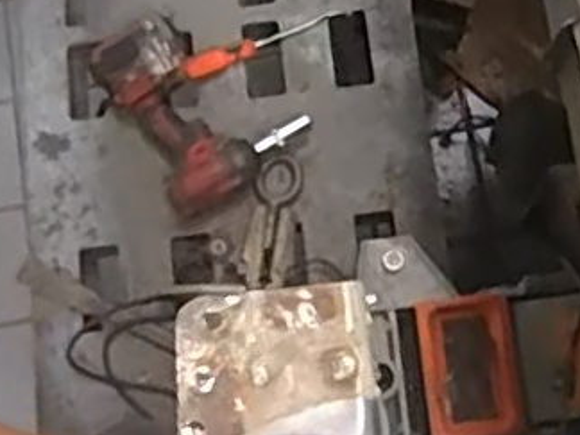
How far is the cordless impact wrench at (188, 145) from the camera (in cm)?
134.4
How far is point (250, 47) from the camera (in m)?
1.38
